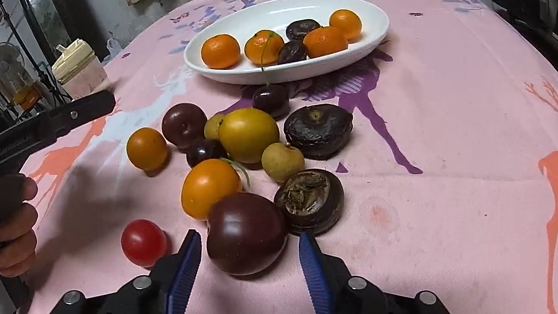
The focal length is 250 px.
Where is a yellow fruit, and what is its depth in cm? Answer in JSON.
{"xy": [245, 132], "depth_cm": 15.4}
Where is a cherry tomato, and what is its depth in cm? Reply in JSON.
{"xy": [143, 237], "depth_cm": 13.6}
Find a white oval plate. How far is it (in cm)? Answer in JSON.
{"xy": [274, 15], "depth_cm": 33.8}
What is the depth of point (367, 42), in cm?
17.8
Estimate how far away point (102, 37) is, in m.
1.307
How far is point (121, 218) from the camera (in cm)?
18.2
